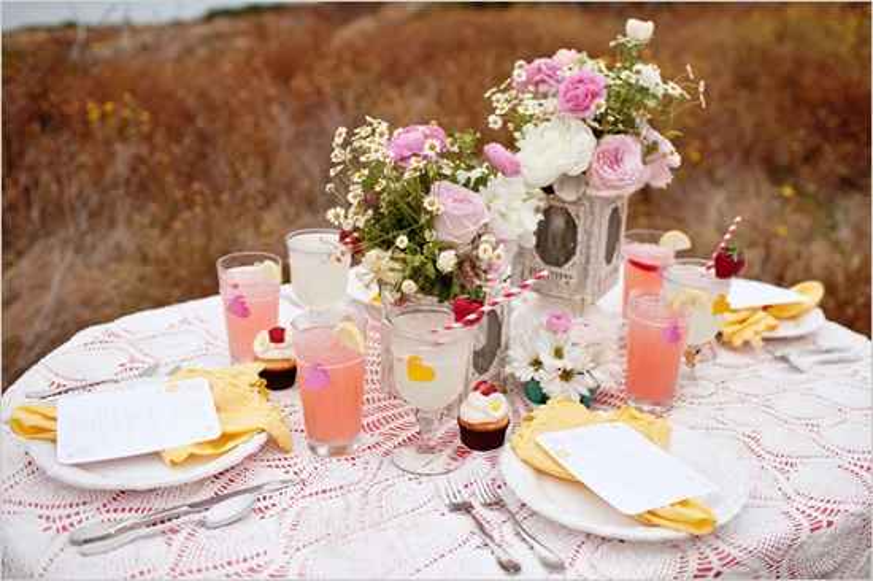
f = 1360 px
Camera-to-white place card at (624, 467) range?
A. 1.3 m
B. 0.3 m
C. 0.7 m
D. 2.5 m
A
Measure longest side of the white place card at (624, 467). (Unit: m) Round it.
0.2 m.
What would a ruler say the white plate at (605, 515) is, lengthwise?
A. 0.2 m
B. 0.1 m
A
Verify: width of the stemmed glass at (427, 380) > 0.04 m?
A. No
B. Yes
B
